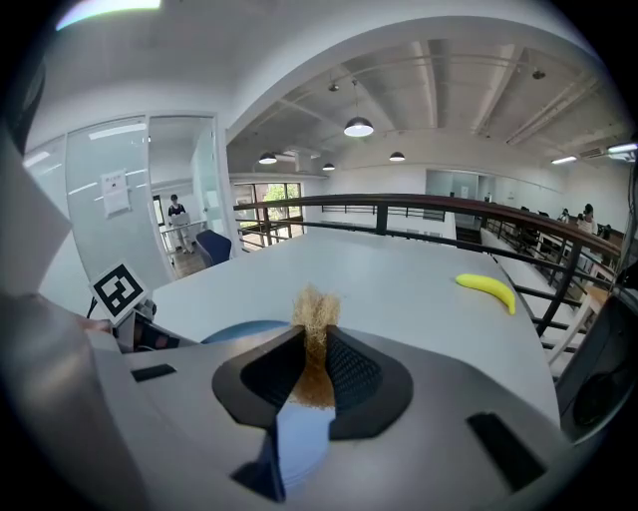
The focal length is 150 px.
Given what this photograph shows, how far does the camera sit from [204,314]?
0.305 metres

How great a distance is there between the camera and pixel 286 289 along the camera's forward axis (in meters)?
0.407

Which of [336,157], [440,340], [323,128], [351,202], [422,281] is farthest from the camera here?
[336,157]

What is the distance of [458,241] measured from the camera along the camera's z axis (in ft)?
2.189

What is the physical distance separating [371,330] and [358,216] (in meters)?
6.994

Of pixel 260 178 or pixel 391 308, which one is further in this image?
pixel 260 178

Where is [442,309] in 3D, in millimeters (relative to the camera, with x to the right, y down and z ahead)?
(280, 131, 275)

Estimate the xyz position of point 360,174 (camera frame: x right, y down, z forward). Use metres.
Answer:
(1.823, -3.489, 6.119)

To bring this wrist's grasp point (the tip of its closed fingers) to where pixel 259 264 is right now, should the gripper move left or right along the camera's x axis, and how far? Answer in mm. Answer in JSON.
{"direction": "left", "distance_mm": 226}

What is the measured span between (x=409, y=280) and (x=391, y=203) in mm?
599

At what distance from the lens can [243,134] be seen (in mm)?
3968

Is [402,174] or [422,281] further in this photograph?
[402,174]

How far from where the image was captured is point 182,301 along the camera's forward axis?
1.130 feet

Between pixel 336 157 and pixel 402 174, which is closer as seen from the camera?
pixel 402 174

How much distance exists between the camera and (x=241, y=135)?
13.055 ft

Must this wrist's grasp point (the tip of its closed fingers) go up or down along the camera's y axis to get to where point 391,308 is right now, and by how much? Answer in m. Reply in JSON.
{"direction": "down", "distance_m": 0.073}

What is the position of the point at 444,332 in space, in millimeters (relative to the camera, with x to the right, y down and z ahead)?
(241, 155, 221)

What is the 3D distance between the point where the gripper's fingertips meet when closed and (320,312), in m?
0.011

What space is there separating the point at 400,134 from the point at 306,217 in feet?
17.032

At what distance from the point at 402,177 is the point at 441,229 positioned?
8.450ft

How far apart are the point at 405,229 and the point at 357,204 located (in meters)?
5.899

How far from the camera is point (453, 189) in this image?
174.43 inches

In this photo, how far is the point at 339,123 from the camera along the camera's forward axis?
404.6 centimetres

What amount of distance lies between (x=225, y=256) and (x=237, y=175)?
4.547 m

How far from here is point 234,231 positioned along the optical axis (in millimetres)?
2218

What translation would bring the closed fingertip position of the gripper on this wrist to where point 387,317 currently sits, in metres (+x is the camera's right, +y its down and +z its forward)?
(0.149, 0.083, 0.178)

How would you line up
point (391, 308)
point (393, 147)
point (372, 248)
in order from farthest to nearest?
1. point (393, 147)
2. point (372, 248)
3. point (391, 308)
